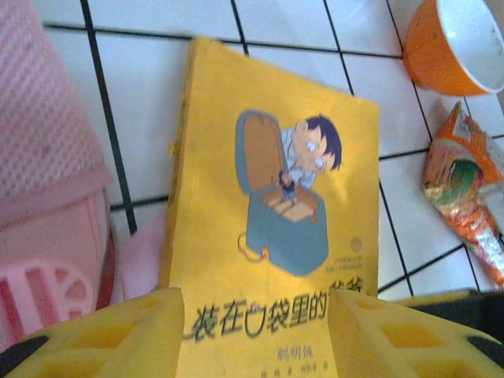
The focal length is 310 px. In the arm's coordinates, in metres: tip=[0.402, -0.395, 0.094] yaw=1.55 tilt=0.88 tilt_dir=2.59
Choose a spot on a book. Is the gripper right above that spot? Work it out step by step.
Book: at (272, 224)
Where the gripper would land: (184, 293)
Gap right in the picture ≈ 0.050 m
Gap up in the picture ≈ 0.037 m
Picture right, in the arm's axes = (cos(yaw), sin(yaw)) = (cos(1.55), sin(1.55)) = (0.021, 1.000)
Picture up, in the arm's axes = (-sin(yaw), cos(yaw)) = (-1.000, 0.021)
Move = gap right * picture right + gap up * picture up = 0.050 * (0.021, 1.000) + 0.037 * (-1.000, 0.021) = (-0.036, 0.051) m
Target = tip + move = (0.402, -0.395) + (-0.036, 0.051) = (0.366, -0.344) m
Length of the move = sqrt((-0.036)^2 + 0.051^2) = 0.062 m
Lined up (within 0.02 m)? 0.062 >= 0.02, so no
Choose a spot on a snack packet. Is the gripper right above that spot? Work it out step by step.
Snack packet: at (465, 167)
Where the gripper would land: (184, 293)
Gap right in the picture ≈ 0.248 m
Gap up in the picture ≈ 0.101 m
Picture right, in the arm's axes = (cos(yaw), sin(yaw)) = (cos(1.55), sin(1.55)) = (0.021, 1.000)
Picture up, in the arm's axes = (-sin(yaw), cos(yaw)) = (-1.000, 0.021)
Move = gap right * picture right + gap up * picture up = 0.248 * (0.021, 1.000) + 0.101 * (-1.000, 0.021) = (-0.096, 0.250) m
Target = tip + move = (0.402, -0.395) + (-0.096, 0.250) = (0.306, -0.145) m
Length of the move = sqrt((-0.096)^2 + 0.250^2) = 0.268 m
Lined up (within 0.02 m)? 0.268 >= 0.02, so no
